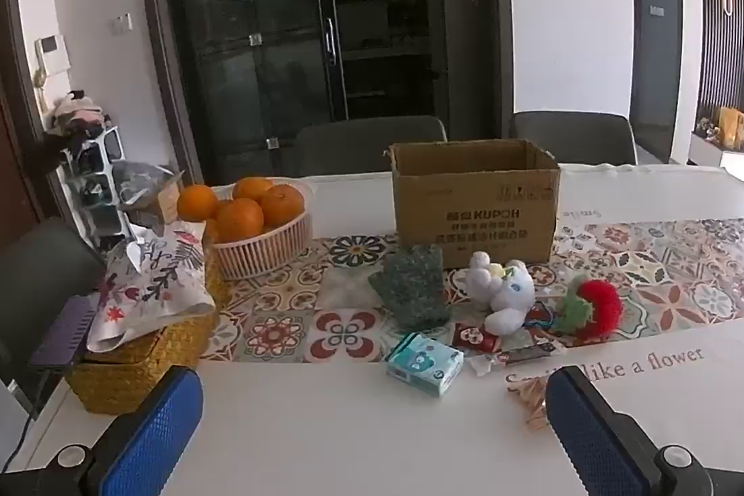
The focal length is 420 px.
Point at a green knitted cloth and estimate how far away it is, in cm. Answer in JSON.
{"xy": [411, 288], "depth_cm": 52.0}
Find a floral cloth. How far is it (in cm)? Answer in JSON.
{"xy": [160, 280], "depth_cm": 38.9}
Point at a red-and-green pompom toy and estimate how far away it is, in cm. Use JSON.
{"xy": [592, 309], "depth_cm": 42.9}
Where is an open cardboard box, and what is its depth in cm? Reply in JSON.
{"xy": [473, 201], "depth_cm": 54.0}
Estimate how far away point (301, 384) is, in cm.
44.9
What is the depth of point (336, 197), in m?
0.86
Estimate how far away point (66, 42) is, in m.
1.47
